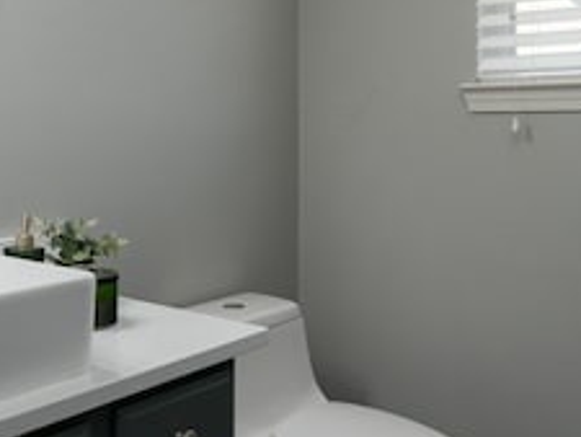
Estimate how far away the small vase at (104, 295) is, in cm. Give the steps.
Edge pixels: (106, 268), (106, 329)
True size ≈ 11.0 cm
Apparent size = 329 − 268 = 61 px
Focal length ≈ 770 px
Distance = focal length × true size / apparent size = 770 × 11.0 / 61 = 138.9 cm
